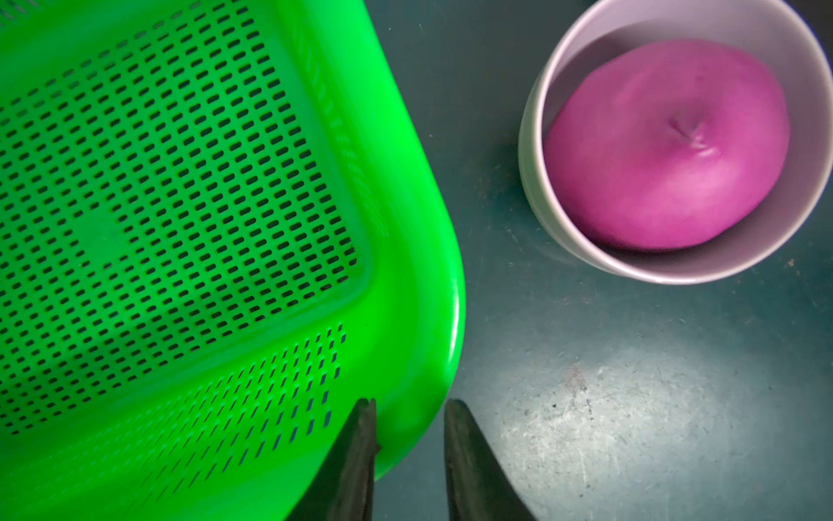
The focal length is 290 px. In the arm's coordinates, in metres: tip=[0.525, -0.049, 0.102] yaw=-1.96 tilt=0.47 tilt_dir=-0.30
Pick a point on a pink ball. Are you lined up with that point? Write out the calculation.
Pink ball: pixel (666, 142)
Spot straight below the gripper: (412, 417)
Offset right in the picture ≈ 0.090 m
Offset up in the picture ≈ 0.087 m
Picture right, in the arm's axes = (cos(yaw), sin(yaw)) = (cos(-1.96), sin(-1.96)) = (-0.379, -0.925)
Picture up, in the arm's axes = (-sin(yaw), cos(yaw)) = (0.925, -0.379)
Move = offset right · picture right + offset up · picture up = 0.090 · (-0.379, -0.925) + 0.087 · (0.925, -0.379) = (0.046, -0.116) m
Target = tip + move = (0.525, -0.049) + (0.046, -0.116) = (0.571, -0.165) m
Distance to move = √(0.046² + (-0.116)²) = 0.125 m
Lined up (within 0.02 m)? 0.125 ≥ 0.02, so no
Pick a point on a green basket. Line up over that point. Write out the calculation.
Green basket: pixel (232, 270)
Spot straight below the gripper: (412, 417)
Offset right in the picture ≈ -0.108 m
Offset up in the picture ≈ 0.042 m
Picture right, in the arm's axes = (cos(yaw), sin(yaw)) = (cos(-1.96), sin(-1.96)) = (-0.379, -0.925)
Picture up, in the arm's axes = (-sin(yaw), cos(yaw)) = (0.925, -0.379)
Move = offset right · picture right + offset up · picture up = -0.108 · (-0.379, -0.925) + 0.042 · (0.925, -0.379) = (0.080, 0.084) m
Target = tip + move = (0.525, -0.049) + (0.080, 0.084) = (0.605, 0.035) m
Distance to move = √(0.080² + 0.084²) = 0.116 m
Already lined up (within 0.02 m)? 0.116 ≥ 0.02, so no
